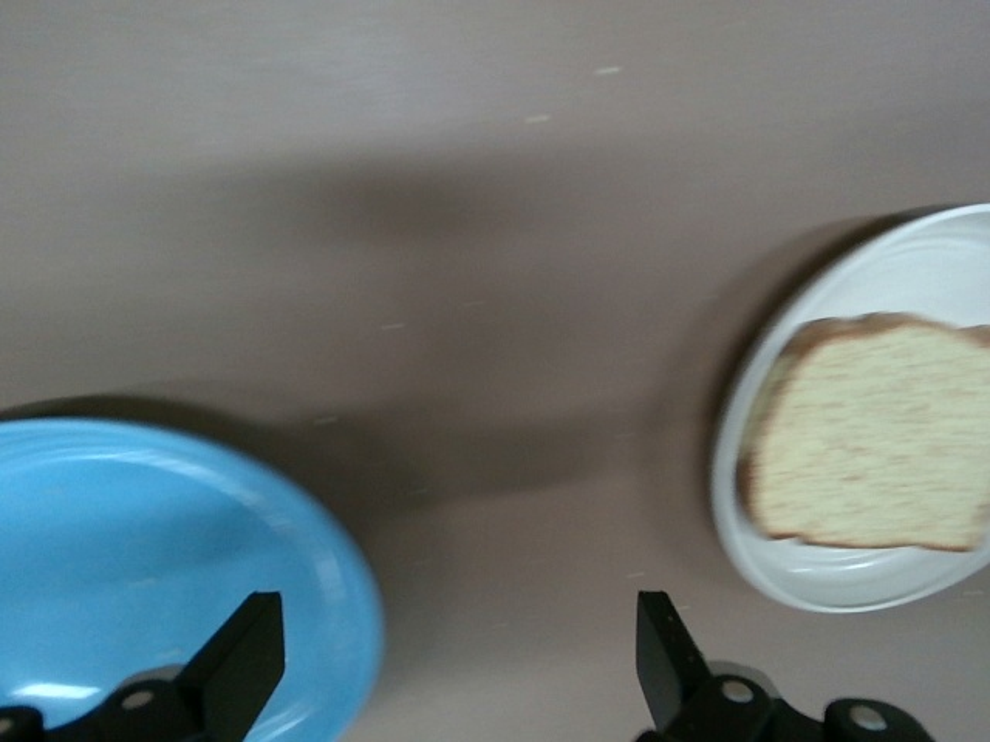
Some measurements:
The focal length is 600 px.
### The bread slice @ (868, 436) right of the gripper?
yes

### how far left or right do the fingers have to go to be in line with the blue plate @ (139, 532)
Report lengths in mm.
128 mm left

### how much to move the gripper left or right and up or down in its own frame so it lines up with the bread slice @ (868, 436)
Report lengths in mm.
180 mm right, 25 mm up

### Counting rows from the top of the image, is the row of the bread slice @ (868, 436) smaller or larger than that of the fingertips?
smaller

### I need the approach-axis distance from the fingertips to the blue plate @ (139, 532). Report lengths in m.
0.064 m

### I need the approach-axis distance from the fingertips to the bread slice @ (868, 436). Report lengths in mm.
112 mm

